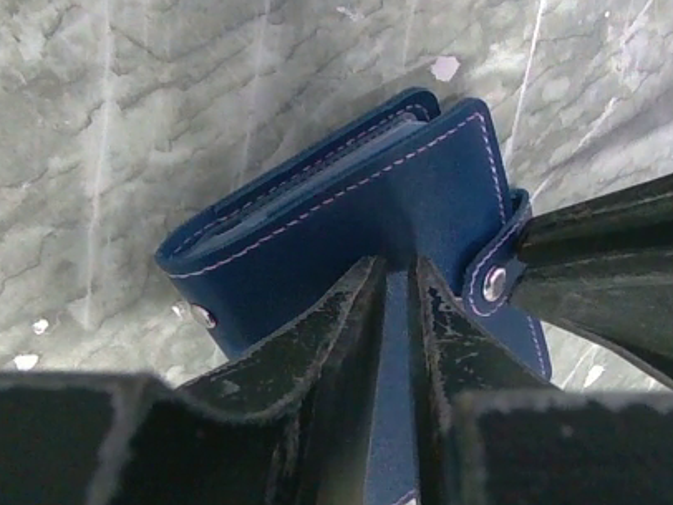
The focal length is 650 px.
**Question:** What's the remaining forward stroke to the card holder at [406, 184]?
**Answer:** 0.013 metres more.

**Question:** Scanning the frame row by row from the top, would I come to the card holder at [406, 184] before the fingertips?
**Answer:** Yes.

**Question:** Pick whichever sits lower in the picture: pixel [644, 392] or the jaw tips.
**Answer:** In the picture, pixel [644, 392] appears lower than the jaw tips.

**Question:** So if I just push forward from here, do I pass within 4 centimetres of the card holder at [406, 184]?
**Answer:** Yes

